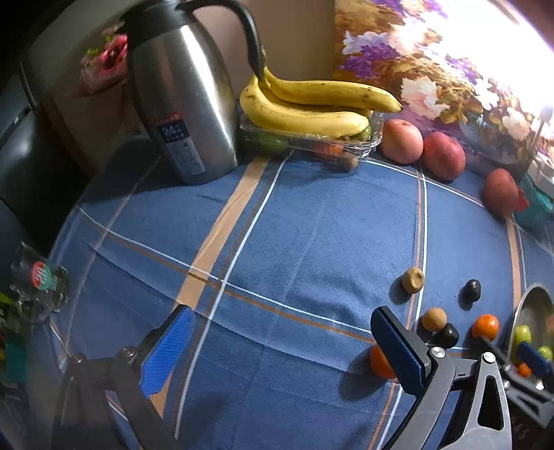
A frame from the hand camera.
In camera coordinates, the spot at x=271, y=144 has a depth of 26.6 cm.
In camera coordinates, the spot at x=347, y=377 has a depth of 15.9 cm.
In camera coordinates, the spot at x=255, y=192 has a depth of 26.2 cm.
